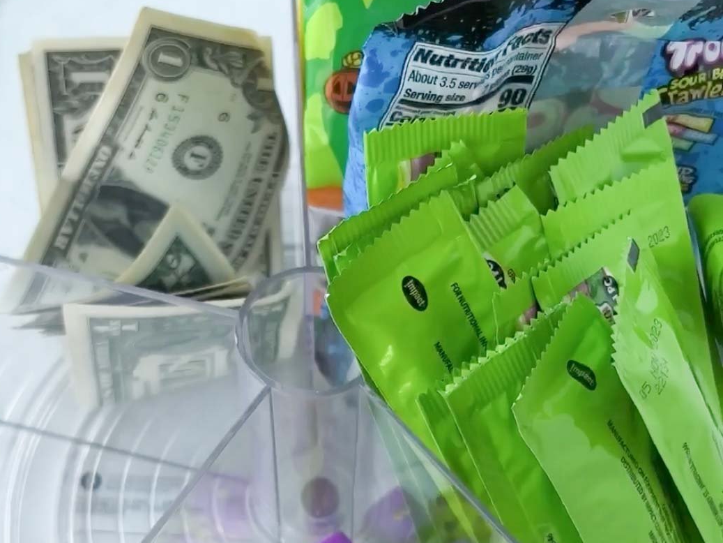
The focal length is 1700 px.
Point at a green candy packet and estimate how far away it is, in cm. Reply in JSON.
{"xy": [518, 464], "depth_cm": 48.0}
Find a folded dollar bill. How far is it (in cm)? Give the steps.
Position in the image: (153, 158)
Edges: (57, 304), (225, 28)
Apparent span = sqrt((225 - 57)**2 + (304 - 28)**2) = 323 px
True span ~ 10.8 cm
Depth = focal length * true span / apparent span = 1700 * 10.8 / 323 = 56.8 cm
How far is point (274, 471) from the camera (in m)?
0.521
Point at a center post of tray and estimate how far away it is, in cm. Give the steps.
Position in the image: (305, 402)
Edges: (285, 272), (323, 532)
Apparent span = sqrt((323 - 285)**2 + (532 - 272)**2) = 263 px
True span ~ 8.2 cm
Depth = focal length * true span / apparent span = 1700 * 8.2 / 263 = 53.0 cm
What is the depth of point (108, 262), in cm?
57.0
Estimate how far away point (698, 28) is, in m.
0.506
